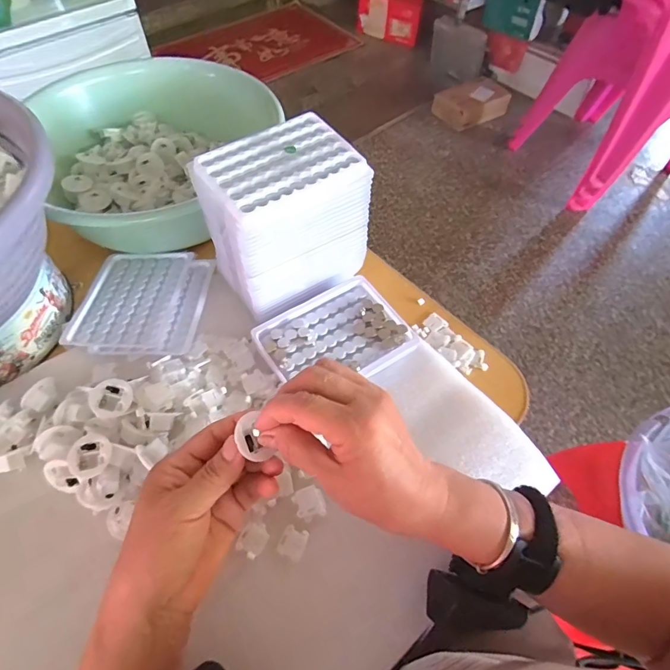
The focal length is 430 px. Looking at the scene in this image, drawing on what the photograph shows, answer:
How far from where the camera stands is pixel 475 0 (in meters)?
1.988

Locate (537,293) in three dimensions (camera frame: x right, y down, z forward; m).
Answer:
(0.655, -0.135, 1.401)

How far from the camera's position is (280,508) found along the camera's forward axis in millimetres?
339

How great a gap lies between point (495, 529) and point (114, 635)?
0.759 feet

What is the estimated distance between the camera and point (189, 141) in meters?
0.579

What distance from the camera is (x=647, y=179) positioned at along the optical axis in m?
1.797

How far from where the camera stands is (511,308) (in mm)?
1361

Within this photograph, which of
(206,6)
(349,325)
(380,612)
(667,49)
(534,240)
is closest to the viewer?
(380,612)

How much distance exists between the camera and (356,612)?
1.020 ft

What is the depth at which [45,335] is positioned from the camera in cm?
41.4

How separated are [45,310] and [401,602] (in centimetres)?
39.9

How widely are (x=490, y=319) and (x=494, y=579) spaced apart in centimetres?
114.0

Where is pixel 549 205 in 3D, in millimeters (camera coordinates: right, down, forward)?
(822, -494, 1660)

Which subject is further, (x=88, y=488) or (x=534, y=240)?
(x=534, y=240)

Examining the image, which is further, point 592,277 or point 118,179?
point 592,277

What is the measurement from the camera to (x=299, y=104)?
1788 millimetres

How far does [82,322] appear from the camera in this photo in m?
0.423

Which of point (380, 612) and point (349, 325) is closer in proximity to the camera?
point (380, 612)

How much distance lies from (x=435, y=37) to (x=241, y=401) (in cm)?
246.0

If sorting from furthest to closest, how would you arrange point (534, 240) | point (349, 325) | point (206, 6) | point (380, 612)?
1. point (206, 6)
2. point (534, 240)
3. point (349, 325)
4. point (380, 612)

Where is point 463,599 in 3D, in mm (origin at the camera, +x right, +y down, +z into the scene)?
(85, 176, 288)

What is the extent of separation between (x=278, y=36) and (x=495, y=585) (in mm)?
2667

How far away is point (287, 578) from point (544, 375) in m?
1.125
